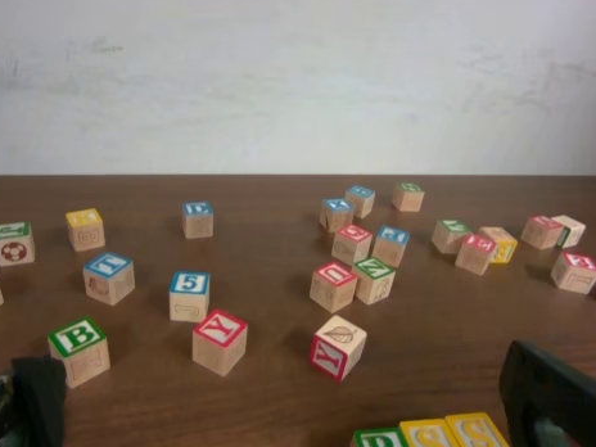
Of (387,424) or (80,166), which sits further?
(80,166)

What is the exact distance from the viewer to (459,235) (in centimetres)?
49.1

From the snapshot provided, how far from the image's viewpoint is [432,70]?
25.11 inches

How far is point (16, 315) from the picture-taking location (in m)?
0.323

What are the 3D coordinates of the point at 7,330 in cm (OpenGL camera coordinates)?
(-22.7, -8.4, -30.8)

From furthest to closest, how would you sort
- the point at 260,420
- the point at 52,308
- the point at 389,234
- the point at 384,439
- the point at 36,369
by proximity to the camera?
the point at 389,234 → the point at 52,308 → the point at 260,420 → the point at 384,439 → the point at 36,369

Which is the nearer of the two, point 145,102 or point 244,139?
point 145,102

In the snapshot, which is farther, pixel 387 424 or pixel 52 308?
pixel 52 308

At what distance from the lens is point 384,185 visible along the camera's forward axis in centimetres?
66.3

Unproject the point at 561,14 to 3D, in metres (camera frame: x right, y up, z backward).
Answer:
(0.396, 0.315, -0.651)

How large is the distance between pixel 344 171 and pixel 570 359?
40.3 cm

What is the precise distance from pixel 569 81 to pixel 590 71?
3.7 centimetres

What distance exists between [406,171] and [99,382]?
574mm

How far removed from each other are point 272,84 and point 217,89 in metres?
0.077

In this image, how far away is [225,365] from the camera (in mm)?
298

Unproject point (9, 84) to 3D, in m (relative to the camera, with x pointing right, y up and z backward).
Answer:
(-0.356, 0.172, -0.489)

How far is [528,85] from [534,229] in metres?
0.288

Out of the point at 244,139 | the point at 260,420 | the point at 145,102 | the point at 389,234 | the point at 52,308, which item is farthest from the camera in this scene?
the point at 244,139

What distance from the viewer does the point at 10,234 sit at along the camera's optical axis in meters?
0.368

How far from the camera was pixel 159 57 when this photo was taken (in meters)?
0.523

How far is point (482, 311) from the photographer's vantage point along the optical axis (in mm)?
413

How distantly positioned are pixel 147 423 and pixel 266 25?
0.481 metres

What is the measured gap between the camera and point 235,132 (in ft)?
1.968
